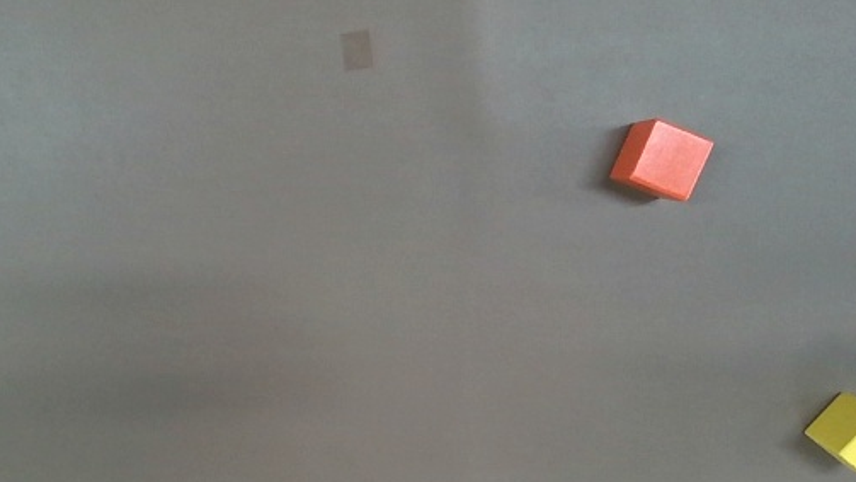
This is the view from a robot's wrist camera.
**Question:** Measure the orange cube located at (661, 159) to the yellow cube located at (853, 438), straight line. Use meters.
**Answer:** About 0.291 m

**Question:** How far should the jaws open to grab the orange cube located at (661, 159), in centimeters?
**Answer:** About 6.2 cm

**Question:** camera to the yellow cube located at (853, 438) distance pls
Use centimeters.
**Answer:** About 54.3 cm

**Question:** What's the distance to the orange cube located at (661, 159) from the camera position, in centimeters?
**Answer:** About 49.8 cm

